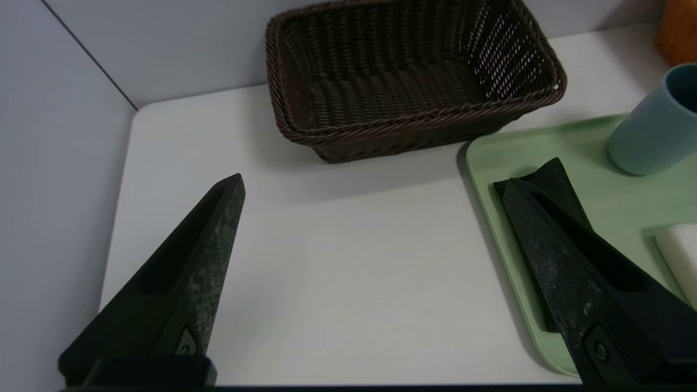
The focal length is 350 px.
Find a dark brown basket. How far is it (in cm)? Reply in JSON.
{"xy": [403, 75], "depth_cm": 48.9}
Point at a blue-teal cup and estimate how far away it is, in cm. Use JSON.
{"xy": [652, 142], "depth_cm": 35.4}
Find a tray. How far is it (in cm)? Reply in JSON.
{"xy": [635, 204], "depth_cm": 38.3}
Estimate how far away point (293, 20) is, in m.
0.419
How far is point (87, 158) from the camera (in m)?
0.414
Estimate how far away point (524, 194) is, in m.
0.111
